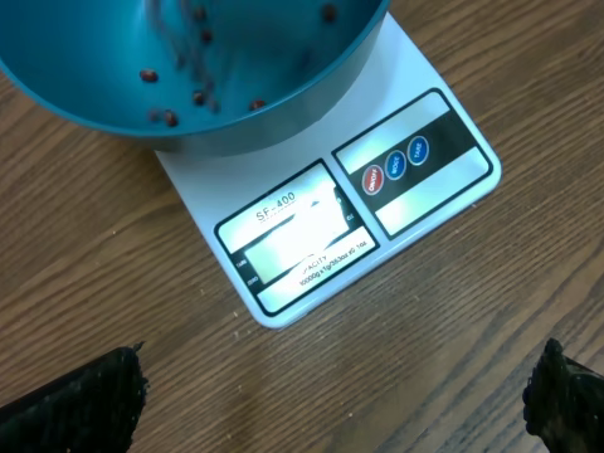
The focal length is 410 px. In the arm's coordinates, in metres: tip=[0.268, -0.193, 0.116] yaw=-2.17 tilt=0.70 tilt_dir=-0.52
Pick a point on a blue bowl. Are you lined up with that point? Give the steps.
Blue bowl: pixel (72, 48)
Going straight down, the gripper lands at: (356, 346)
Gap right in the picture ≈ -0.129 m
Gap up in the picture ≈ 0.132 m
Picture right, in the arm's axes = (cos(yaw), sin(yaw)) = (cos(-2.17), sin(-2.17)) = (-0.564, -0.826)
Picture up, in the arm's axes = (-sin(yaw), cos(yaw)) = (0.826, -0.564)
Move = gap right × picture right + gap up × picture up = -0.129 × (-0.564, -0.826) + 0.132 × (0.826, -0.564) = (0.182, 0.032) m
Target = tip + move = (0.268, -0.193) + (0.182, 0.032) = (0.450, -0.161) m
Distance to move = √(0.182² + 0.032²) = 0.185 m
Lined up (within 0.02 m)? 0.185 ≥ 0.02, so no
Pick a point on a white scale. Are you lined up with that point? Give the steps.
White scale: pixel (310, 206)
Going straight down, the gripper lands at: (356, 346)
Gap right in the picture ≈ -0.024 m
Gap up in the picture ≈ 0.070 m
Picture right, in the arm's axes = (cos(yaw), sin(yaw)) = (cos(-2.17), sin(-2.17)) = (-0.564, -0.826)
Picture up, in the arm's axes = (-sin(yaw), cos(yaw)) = (0.826, -0.564)
Move = gap right × picture right + gap up × picture up = -0.024 × (-0.564, -0.826) + 0.070 × (0.826, -0.564) = (0.071, -0.020) m
Target = tip + move = (0.268, -0.193) + (0.071, -0.020) = (0.339, -0.213) m
Distance to move = √(0.071² + (-0.020)²) = 0.074 m
Lined up (within 0.02 m)? 0.074 ≥ 0.02, so no
